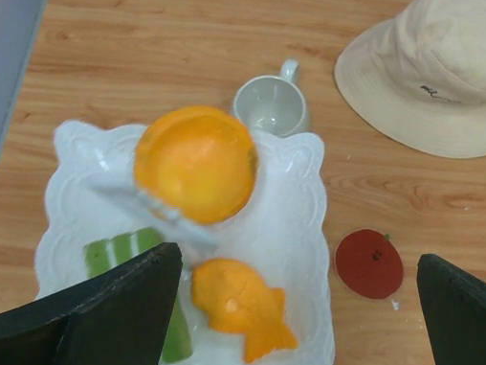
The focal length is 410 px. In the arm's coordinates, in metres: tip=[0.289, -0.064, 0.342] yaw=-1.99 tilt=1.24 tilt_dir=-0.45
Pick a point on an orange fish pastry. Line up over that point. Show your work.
Orange fish pastry: pixel (234, 298)
Where the gripper would land: (286, 292)
Error right in the picture ≈ -0.026 m
Error up in the picture ≈ -0.006 m
Picture right, in the arm's axes = (cos(yaw), sin(yaw)) = (cos(-1.99), sin(-1.99)) = (-0.407, -0.913)
Picture up, in the arm's axes = (-sin(yaw), cos(yaw)) = (0.913, -0.407)
Move = error right × picture right + error up × picture up = -0.026 × (-0.407, -0.913) + (-0.006) × (0.913, -0.407) = (0.005, 0.026) m
New position = tip + move = (0.289, -0.064) + (0.005, 0.026) = (0.294, -0.038) m
Length of the move = √(0.005² + 0.026²) = 0.026 m
Already lined up (within 0.02 m)? 0.026 ≥ 0.02, so no
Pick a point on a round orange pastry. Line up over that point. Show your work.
Round orange pastry: pixel (195, 149)
Where the gripper would land: (286, 292)
Error right in the picture ≈ -0.050 m
Error up in the picture ≈ 0.064 m
Picture right, in the arm's axes = (cos(yaw), sin(yaw)) = (cos(-1.99), sin(-1.99)) = (-0.407, -0.913)
Picture up, in the arm's axes = (-sin(yaw), cos(yaw)) = (0.913, -0.407)
Move = error right × picture right + error up × picture up = -0.050 × (-0.407, -0.913) + 0.064 × (0.913, -0.407) = (0.079, 0.020) m
New position = tip + move = (0.289, -0.064) + (0.079, 0.020) = (0.368, -0.044) m
Length of the move = √(0.079² + 0.020²) = 0.081 m
Already lined up (within 0.02 m)? 0.081 ≥ 0.02, so no
